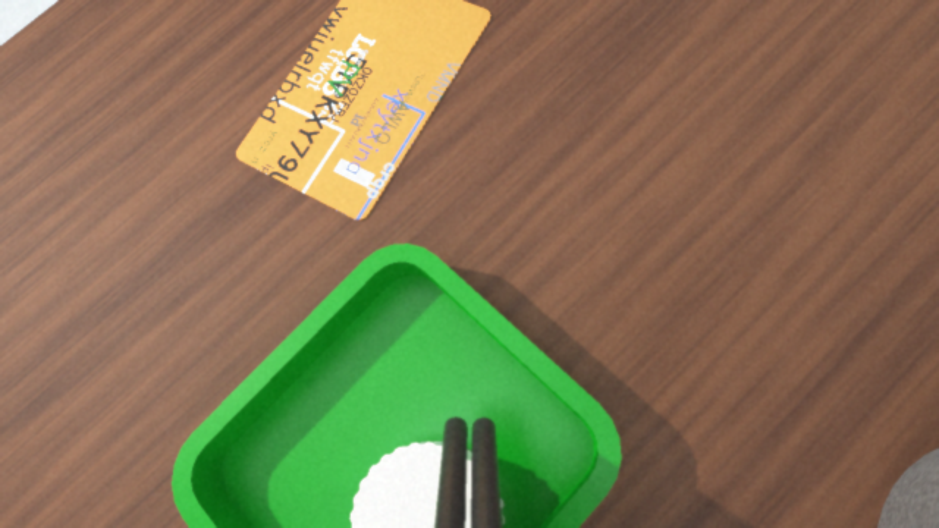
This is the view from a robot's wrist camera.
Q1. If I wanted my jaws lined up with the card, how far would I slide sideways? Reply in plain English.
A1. 3.7 cm to the left, approximately.

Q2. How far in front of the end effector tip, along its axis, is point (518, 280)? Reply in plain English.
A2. 4.7 cm or so.

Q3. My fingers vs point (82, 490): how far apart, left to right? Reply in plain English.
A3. Best guess: 11.3 cm to the left.

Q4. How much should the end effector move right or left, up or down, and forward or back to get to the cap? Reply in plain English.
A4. 1.6 cm to the left, 1.3 cm down and 0.8 cm forward, relative to the hand.

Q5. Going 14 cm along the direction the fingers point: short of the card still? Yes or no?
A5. No

